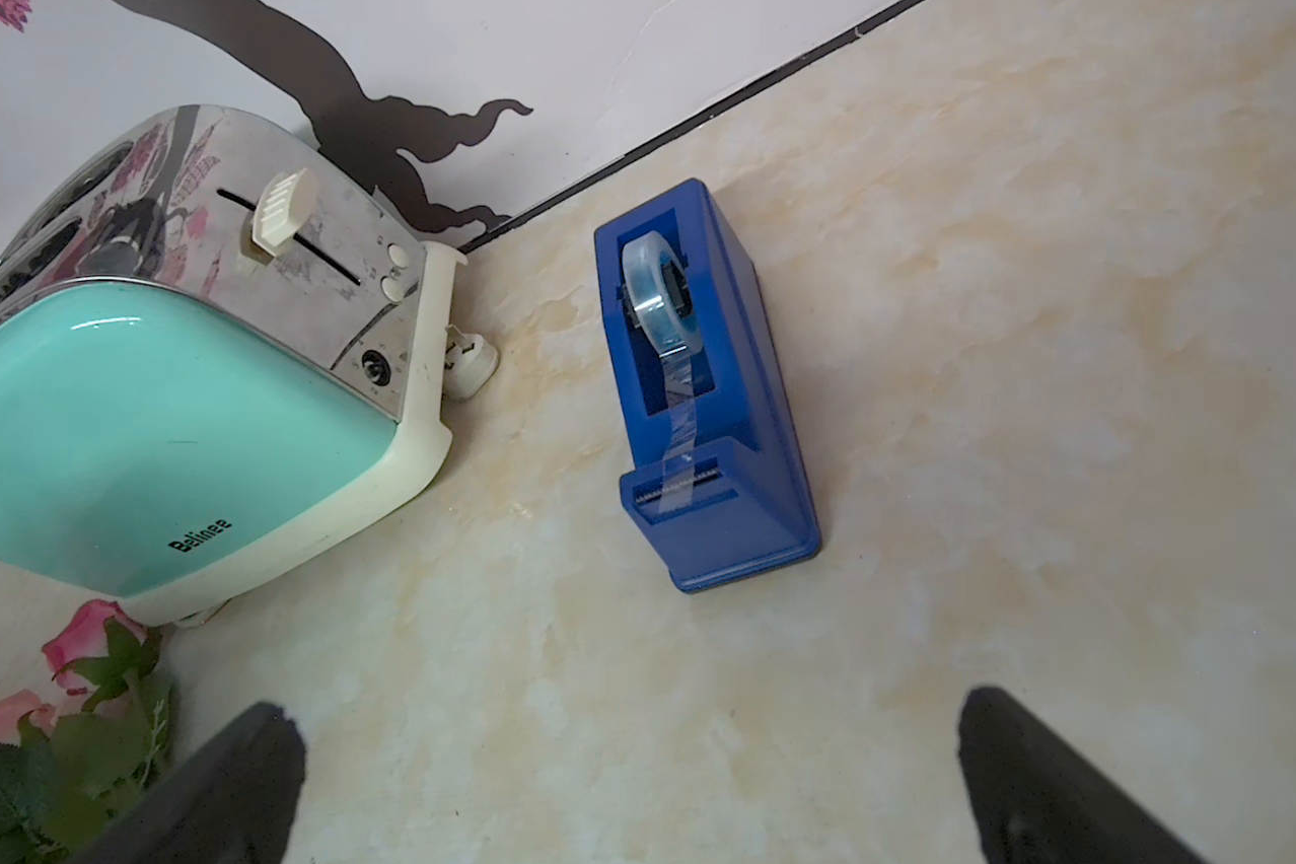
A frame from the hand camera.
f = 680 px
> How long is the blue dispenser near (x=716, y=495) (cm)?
Roughly 15.9 centimeters.
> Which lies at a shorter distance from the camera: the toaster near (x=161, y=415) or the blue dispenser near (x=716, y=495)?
The blue dispenser.
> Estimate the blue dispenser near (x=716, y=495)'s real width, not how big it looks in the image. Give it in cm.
Roughly 6.8 centimeters.
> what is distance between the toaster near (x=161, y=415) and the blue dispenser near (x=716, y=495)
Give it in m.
Roughly 0.257 meters.
